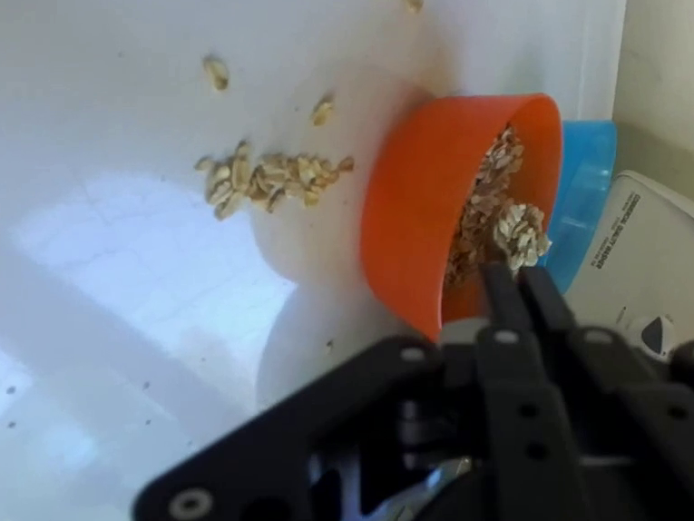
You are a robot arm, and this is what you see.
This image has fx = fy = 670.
| camera-to-pixel <395, 170> distance | 10 in |
| deeper of pixel <53, 31> and pixel <657, 278> | Pixel <657, 278> |
| spatial distance pixel <657, 278> to pixel <53, 31> | 21 in |
| pixel <476, 51> depth estimate | 12 in |
